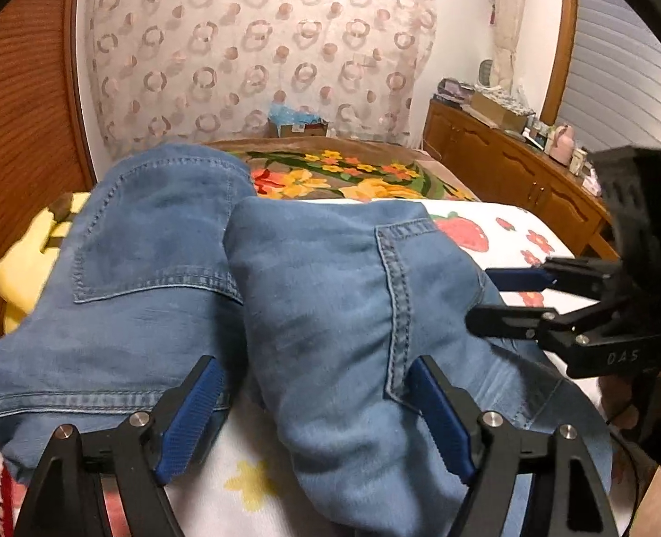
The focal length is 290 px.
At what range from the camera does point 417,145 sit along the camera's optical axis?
2.123 metres

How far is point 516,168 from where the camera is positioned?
132.5 centimetres

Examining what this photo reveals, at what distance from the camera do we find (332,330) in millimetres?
102

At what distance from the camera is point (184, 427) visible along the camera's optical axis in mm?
70

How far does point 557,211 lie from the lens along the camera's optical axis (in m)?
1.112

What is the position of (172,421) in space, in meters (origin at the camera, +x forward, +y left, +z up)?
(0.065, 0.044, -0.042)

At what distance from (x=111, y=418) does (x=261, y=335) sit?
0.087m

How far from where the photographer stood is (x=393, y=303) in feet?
0.389

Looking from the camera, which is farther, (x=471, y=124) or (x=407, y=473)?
(x=471, y=124)

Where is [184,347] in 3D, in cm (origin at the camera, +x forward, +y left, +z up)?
(12.5, 7.0, -3.7)

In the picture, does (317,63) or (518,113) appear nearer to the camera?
(518,113)

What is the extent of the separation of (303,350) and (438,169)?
1408mm

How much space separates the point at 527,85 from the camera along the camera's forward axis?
1385 millimetres

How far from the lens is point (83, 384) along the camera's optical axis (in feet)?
0.314

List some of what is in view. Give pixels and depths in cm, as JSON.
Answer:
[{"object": "floral blanket", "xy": [347, 176], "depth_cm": 103.5}, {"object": "cluttered wooden sideboard", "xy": [511, 168], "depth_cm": 135.7}]

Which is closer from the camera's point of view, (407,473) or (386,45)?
(407,473)

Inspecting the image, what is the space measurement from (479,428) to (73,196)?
680mm

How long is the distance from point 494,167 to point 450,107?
60.4 centimetres
